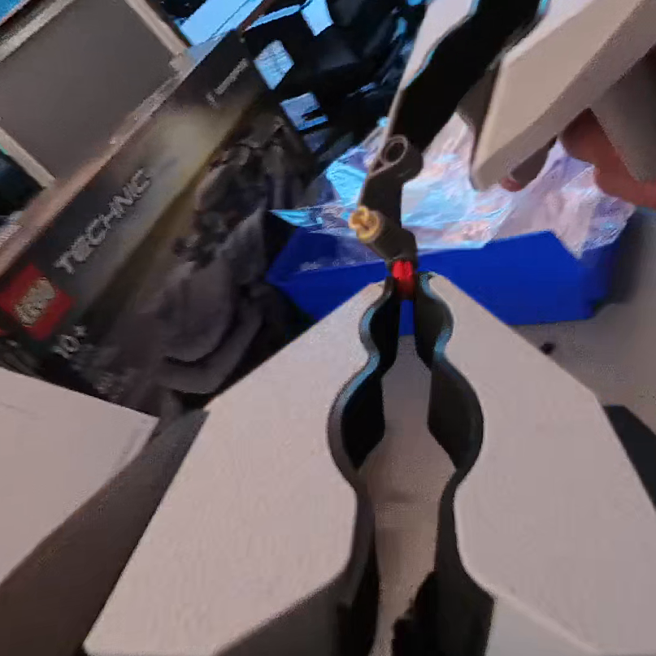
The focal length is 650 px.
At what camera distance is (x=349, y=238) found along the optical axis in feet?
1.883

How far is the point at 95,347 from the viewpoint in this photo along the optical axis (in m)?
0.509

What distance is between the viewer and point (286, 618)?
0.067 m

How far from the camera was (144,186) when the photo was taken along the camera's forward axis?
0.561 meters

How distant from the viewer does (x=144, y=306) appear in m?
0.545

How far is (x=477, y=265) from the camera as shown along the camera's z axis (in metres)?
0.488

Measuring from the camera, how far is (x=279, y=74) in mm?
3946

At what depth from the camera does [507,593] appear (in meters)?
0.066
